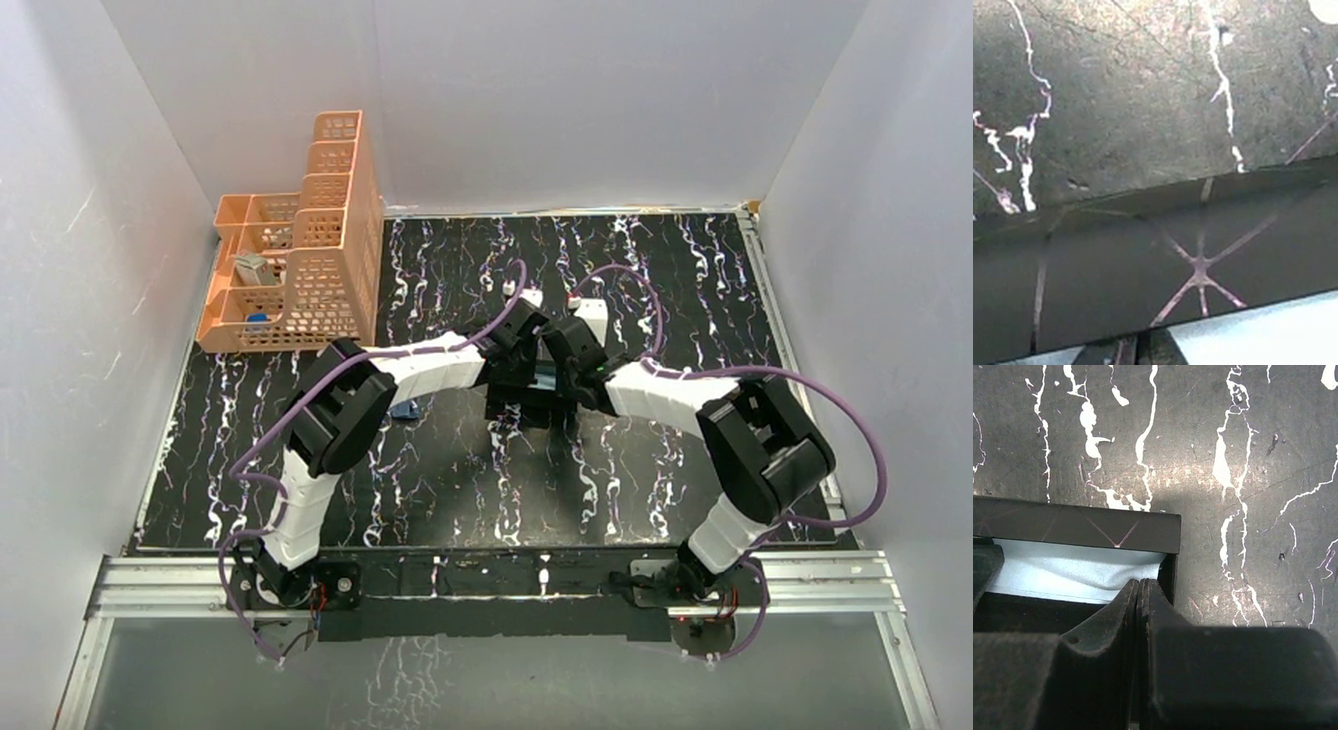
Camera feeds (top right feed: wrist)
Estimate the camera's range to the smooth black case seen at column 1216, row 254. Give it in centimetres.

It's about 12.0 cm away.

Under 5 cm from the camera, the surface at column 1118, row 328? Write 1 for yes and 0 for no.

0

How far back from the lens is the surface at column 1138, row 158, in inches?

5.8 in.

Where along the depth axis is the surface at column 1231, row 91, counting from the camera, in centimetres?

Approximately 14.8 cm.

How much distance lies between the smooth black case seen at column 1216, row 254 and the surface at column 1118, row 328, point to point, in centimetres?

Around 2.0 cm, point to point.

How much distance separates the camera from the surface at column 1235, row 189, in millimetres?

I'd say 132 mm.

